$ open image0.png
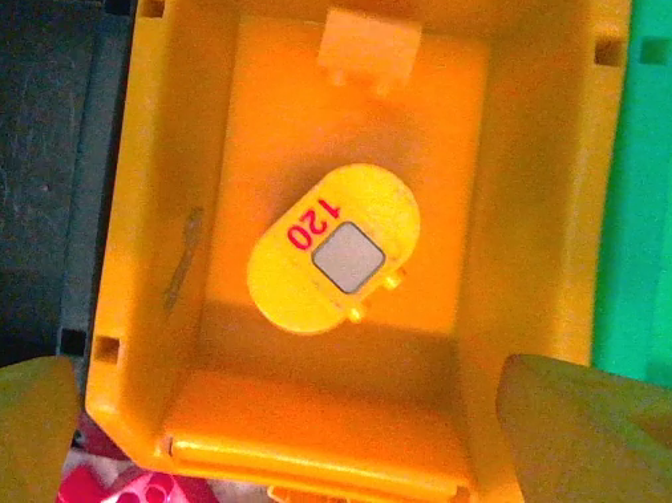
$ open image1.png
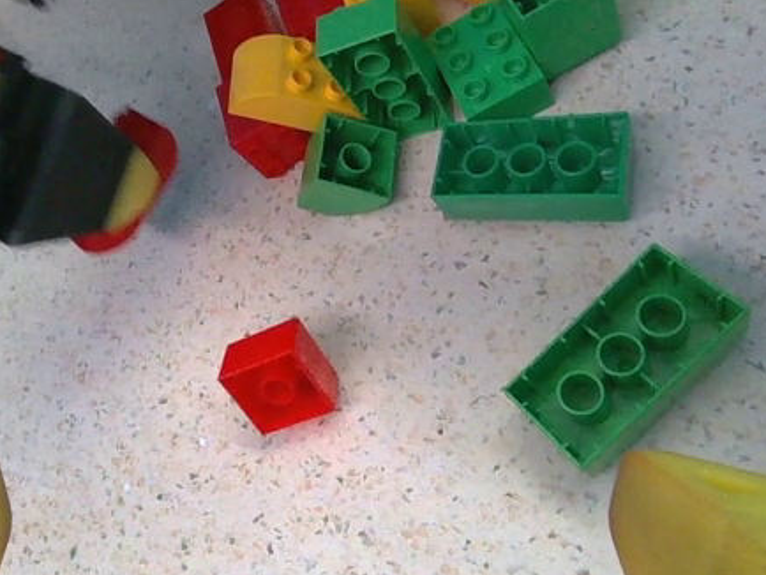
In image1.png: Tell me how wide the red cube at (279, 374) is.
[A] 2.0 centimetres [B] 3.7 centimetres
[B] 3.7 centimetres
